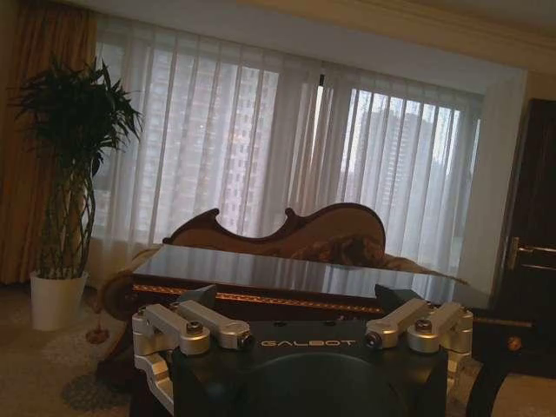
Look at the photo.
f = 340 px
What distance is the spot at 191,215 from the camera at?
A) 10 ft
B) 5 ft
A
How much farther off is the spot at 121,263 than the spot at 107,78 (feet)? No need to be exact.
2 ft
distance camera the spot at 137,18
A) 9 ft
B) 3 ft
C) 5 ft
A
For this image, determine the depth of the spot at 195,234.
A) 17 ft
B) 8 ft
B
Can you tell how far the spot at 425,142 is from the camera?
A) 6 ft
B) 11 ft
B
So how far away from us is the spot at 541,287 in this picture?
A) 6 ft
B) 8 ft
B
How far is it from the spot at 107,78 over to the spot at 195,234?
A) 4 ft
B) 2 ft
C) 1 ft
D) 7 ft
A
